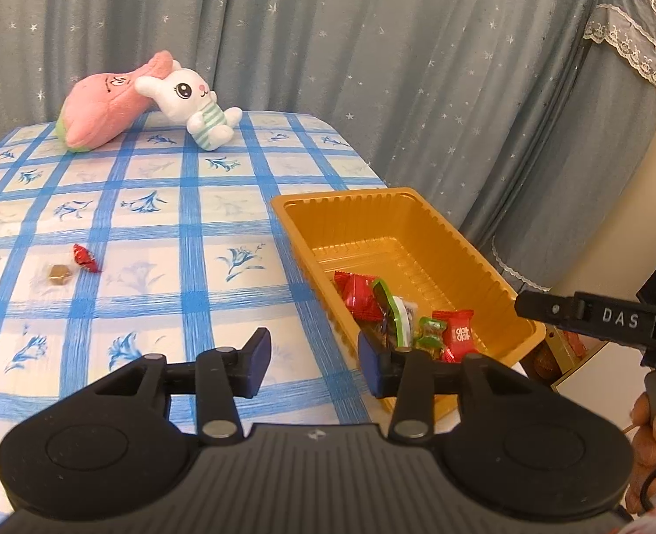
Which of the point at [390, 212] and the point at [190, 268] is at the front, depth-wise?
the point at [190, 268]
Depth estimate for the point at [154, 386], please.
about 7.4 cm
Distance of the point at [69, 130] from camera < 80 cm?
yep
